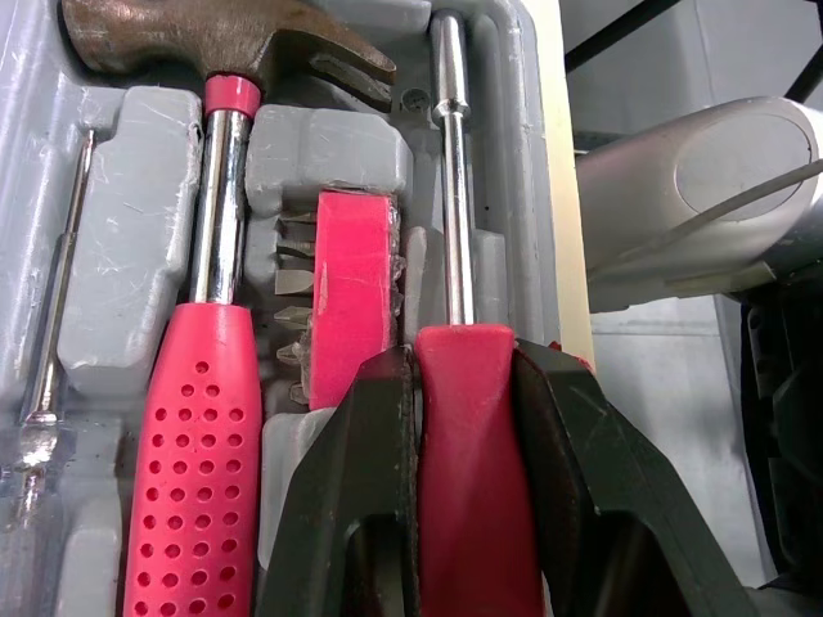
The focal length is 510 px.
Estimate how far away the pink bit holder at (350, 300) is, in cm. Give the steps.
Real size ≈ 1.7 cm
Edge pixels: (313, 298), (393, 304)
Size in the image = √((393 − 313)² + (304 − 298)²) = 80 px
Depth = focal length × real size ÷ size in the image = 510 × 1.7 ÷ 80 = 10.8 cm
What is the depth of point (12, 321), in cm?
9.6
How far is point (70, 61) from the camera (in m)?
0.112
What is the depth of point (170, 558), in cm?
8.8
